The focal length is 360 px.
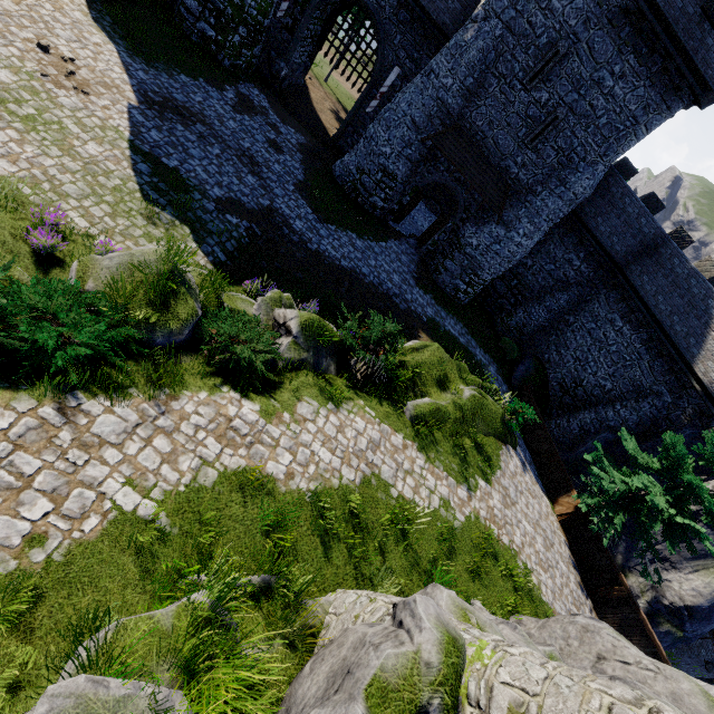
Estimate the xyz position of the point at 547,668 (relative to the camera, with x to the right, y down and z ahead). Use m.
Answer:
(2.12, 3.47, 3.98)

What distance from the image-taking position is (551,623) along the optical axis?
8688 millimetres

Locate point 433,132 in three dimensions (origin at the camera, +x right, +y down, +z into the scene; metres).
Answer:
(4.12, -12.11, 19.23)

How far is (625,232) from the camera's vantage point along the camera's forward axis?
819 inches

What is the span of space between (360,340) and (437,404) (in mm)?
3297

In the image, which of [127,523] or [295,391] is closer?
[127,523]

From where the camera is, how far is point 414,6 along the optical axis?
61.7 feet

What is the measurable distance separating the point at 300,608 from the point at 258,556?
1093 millimetres

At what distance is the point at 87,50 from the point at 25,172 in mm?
7578

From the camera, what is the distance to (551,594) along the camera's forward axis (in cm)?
1152

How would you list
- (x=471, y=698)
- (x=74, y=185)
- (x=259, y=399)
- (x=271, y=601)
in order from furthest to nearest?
(x=74, y=185) > (x=259, y=399) > (x=271, y=601) > (x=471, y=698)

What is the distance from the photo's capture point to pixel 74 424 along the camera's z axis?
541cm

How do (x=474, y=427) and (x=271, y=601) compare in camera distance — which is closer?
(x=271, y=601)

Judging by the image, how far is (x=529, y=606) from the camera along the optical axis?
10.1 meters

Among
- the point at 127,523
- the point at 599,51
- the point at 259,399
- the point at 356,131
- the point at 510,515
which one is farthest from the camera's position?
the point at 356,131

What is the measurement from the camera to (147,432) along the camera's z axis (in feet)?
20.0

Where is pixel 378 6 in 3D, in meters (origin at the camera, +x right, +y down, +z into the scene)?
(1.19, -19.16, 19.50)

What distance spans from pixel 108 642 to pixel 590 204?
87.5ft

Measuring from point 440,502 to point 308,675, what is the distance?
20.5 feet

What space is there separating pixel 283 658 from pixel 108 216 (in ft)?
37.8

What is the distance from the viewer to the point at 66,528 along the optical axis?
4.77 m

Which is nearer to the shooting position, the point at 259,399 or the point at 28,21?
the point at 259,399

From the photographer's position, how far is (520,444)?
17.0 meters
